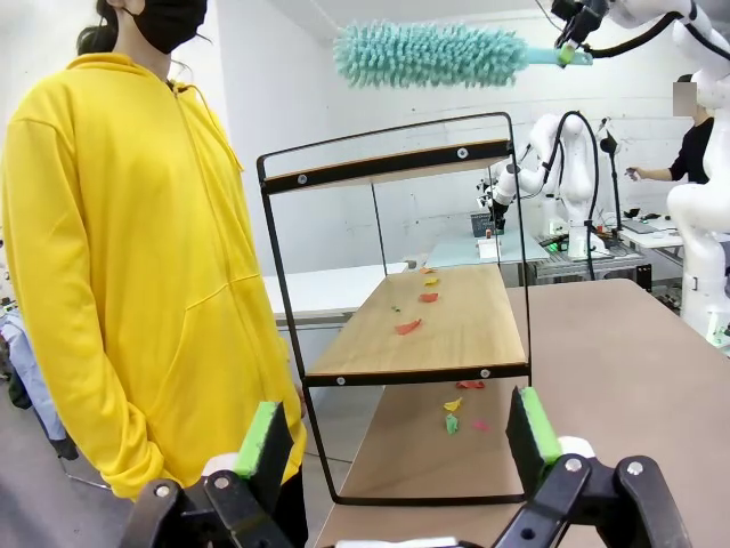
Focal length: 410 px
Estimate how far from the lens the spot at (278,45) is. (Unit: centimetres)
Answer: 238.1
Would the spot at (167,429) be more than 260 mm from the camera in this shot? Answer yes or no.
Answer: Yes
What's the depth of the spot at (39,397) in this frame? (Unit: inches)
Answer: 40.3
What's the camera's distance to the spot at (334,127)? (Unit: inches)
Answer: 134.6
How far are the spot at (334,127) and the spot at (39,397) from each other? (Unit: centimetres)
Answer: 310.9
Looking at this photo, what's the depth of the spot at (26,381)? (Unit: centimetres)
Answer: 101.0
